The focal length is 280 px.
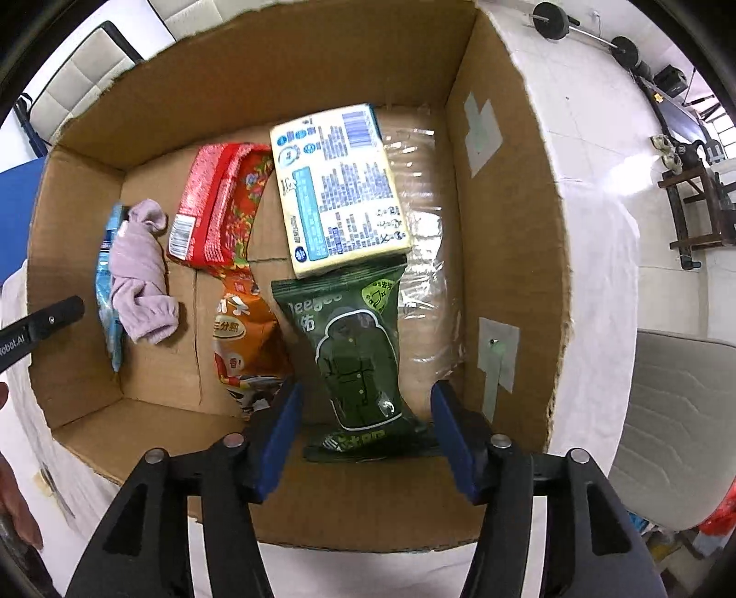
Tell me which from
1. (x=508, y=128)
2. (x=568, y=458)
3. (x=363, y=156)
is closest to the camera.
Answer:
(x=568, y=458)

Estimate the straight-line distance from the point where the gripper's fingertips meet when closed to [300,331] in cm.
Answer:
4.9

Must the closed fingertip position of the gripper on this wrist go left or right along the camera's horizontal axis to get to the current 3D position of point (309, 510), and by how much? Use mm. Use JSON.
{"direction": "left", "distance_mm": 26}

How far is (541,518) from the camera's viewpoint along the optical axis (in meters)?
0.190

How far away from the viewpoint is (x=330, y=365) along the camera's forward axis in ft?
0.443

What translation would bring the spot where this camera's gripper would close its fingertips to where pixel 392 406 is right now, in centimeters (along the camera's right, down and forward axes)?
(1.1, 0.9, 0.4)

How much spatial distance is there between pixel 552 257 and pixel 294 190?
12.2 cm

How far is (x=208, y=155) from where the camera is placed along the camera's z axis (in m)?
0.158

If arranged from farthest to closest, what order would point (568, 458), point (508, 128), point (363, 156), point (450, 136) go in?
point (450, 136) → point (363, 156) → point (508, 128) → point (568, 458)

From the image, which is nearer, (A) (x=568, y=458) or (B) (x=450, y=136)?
(A) (x=568, y=458)

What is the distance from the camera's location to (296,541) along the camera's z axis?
0.081 metres

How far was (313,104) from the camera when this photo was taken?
163 mm

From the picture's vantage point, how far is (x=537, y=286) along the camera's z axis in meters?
0.091

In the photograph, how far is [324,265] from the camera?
0.135 meters

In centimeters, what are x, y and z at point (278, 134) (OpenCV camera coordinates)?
(-5.0, -10.3, 13.2)

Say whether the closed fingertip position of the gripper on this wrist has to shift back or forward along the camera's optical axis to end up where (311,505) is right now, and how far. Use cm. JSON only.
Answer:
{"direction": "back", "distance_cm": 2.6}

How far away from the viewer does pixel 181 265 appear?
18.7 centimetres

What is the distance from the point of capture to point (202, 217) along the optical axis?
158mm

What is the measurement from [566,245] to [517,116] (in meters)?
0.059

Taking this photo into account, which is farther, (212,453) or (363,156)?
(363,156)

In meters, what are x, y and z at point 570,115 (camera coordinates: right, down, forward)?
(0.208, -0.203, 0.176)

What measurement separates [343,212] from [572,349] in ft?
0.651

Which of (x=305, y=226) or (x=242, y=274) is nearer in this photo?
(x=305, y=226)

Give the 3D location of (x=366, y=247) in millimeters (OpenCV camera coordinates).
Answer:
(0, -32, 133)

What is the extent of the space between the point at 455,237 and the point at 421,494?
0.495 feet

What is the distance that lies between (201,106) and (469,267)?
0.732 ft

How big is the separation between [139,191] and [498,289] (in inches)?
12.09
